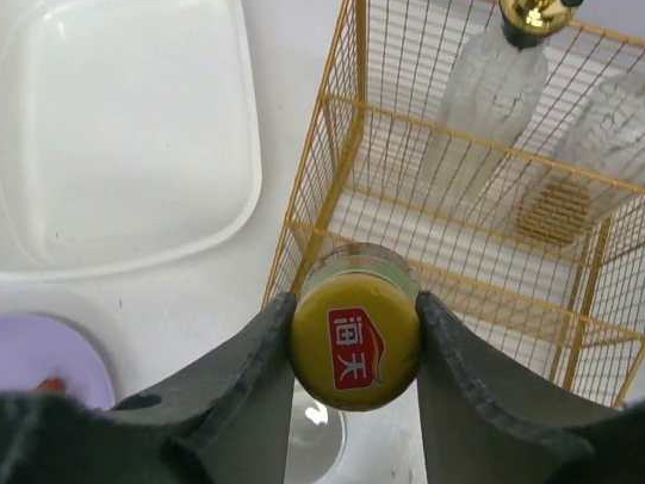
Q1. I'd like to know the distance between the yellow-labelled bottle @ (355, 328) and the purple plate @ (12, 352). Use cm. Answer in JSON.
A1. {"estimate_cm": 49.8}

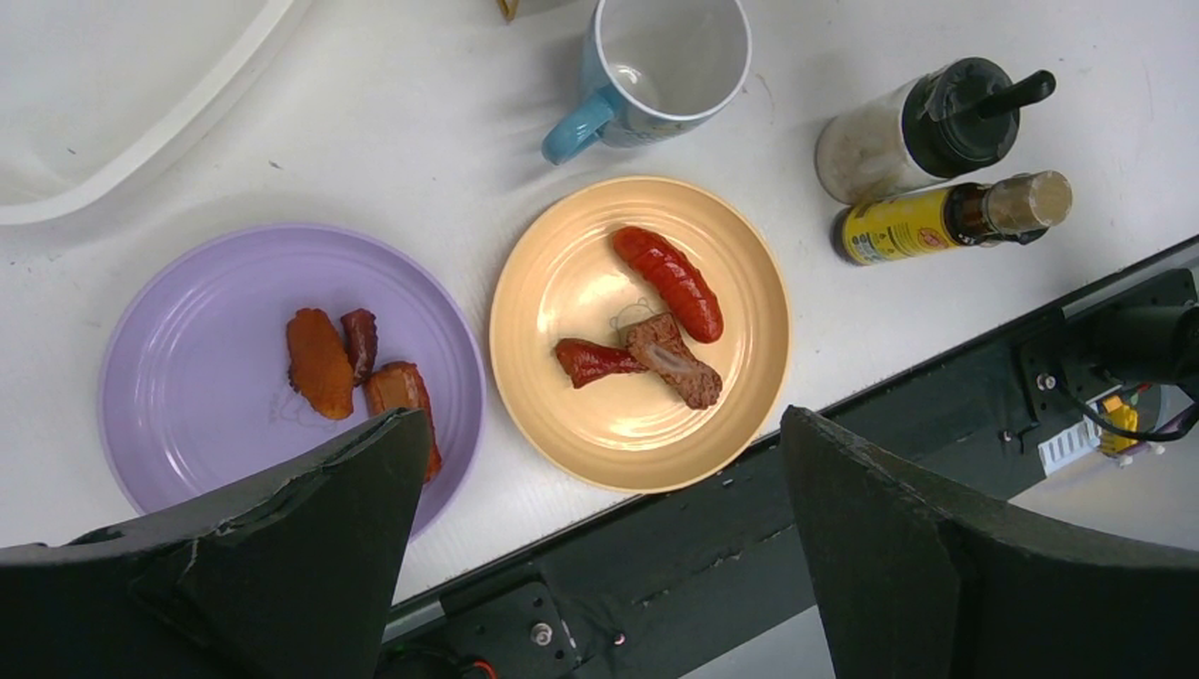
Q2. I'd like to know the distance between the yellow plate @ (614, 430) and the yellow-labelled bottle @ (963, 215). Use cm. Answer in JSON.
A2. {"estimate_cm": 24.0}

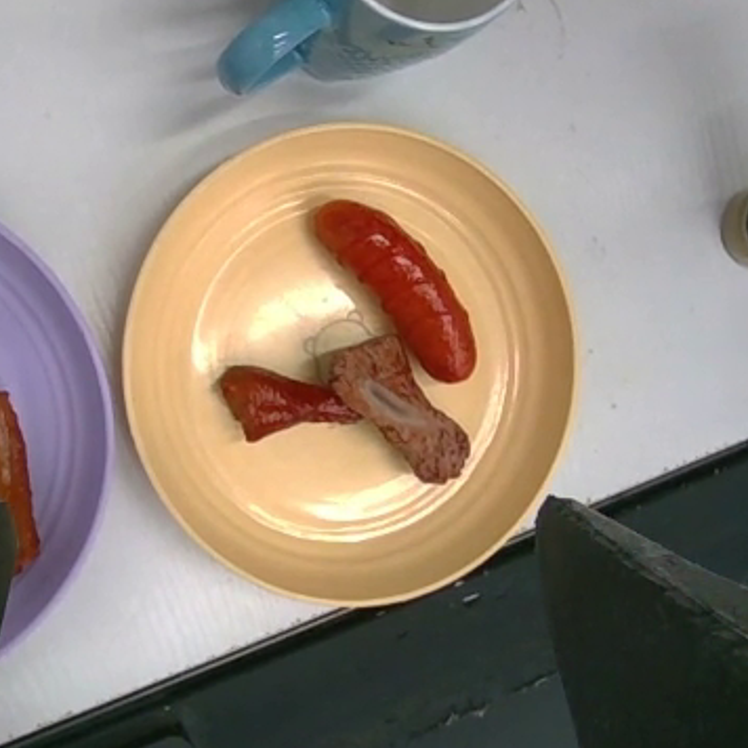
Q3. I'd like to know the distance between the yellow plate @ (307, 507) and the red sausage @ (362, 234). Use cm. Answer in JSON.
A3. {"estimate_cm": 11.7}

